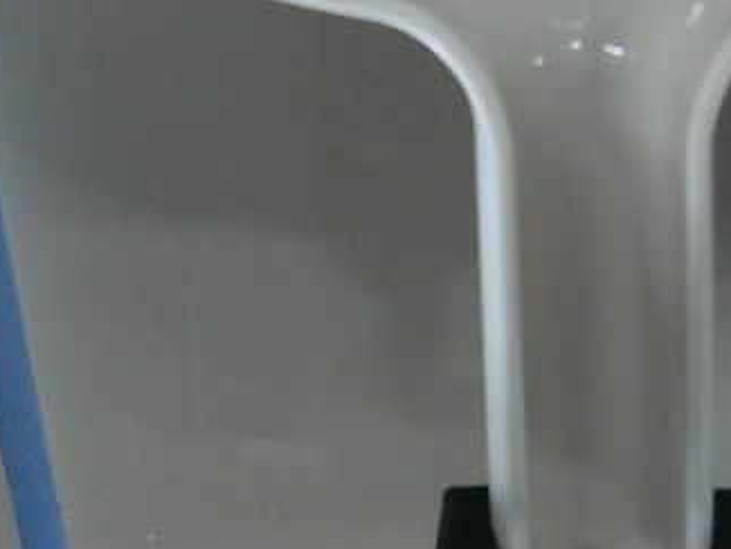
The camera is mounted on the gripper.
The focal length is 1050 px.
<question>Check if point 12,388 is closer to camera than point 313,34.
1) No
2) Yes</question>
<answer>1</answer>
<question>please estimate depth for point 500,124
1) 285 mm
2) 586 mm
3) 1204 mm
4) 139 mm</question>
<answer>4</answer>
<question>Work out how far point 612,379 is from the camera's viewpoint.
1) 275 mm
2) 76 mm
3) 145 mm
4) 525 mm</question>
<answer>3</answer>
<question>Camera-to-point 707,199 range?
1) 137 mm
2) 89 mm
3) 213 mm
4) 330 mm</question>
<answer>1</answer>
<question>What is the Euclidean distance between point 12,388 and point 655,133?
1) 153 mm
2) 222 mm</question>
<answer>1</answer>
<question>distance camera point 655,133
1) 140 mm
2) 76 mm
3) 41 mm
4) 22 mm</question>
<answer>1</answer>
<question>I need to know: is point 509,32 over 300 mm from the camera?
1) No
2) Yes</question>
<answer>1</answer>
